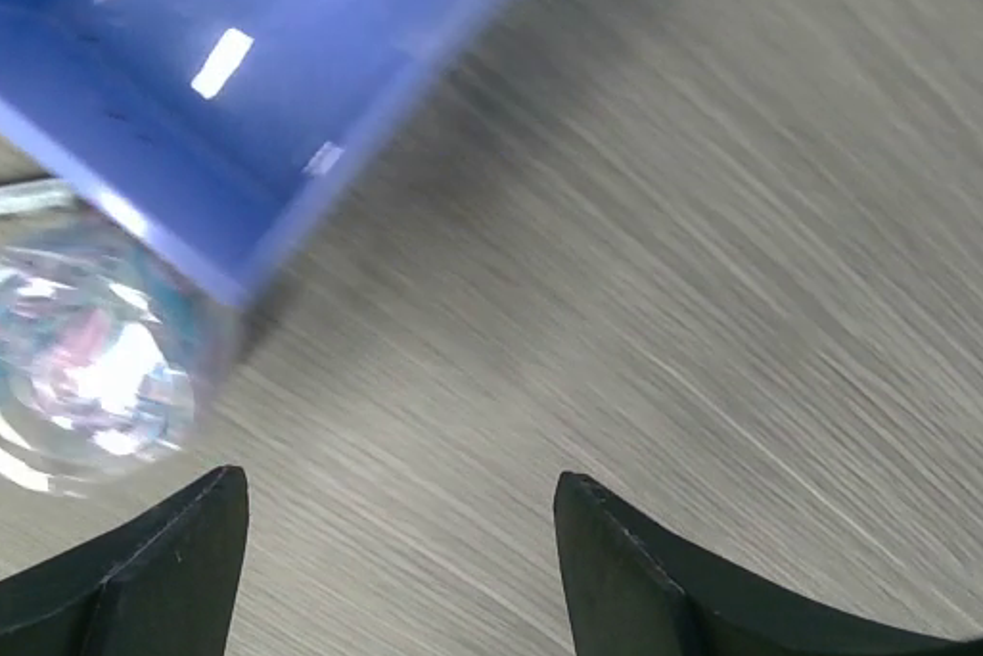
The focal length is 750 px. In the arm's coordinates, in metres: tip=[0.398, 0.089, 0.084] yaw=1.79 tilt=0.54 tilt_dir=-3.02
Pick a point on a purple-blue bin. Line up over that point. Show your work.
Purple-blue bin: at (205, 81)
Spot straight below the gripper: (387, 379)
Offset right in the image ≈ -0.045 m
Offset up in the image ≈ 0.079 m
Image right, in the arm's axes = (cos(yaw), sin(yaw)) = (cos(1.79), sin(1.79)) = (-0.217, 0.976)
Image up, in the arm's axes = (-sin(yaw), cos(yaw)) = (-0.976, -0.217)
Move = offset right × image right + offset up × image up = -0.045 × (-0.217, 0.976) + 0.079 × (-0.976, -0.217) = (-0.067, -0.061) m
Goal = tip + move = (0.398, 0.089) + (-0.067, -0.061) = (0.331, 0.028) m
Distance to move = √((-0.067)² + (-0.061)²) = 0.091 m
Lined up before moving (within 0.02 m)? 0.091 ≥ 0.02, so no
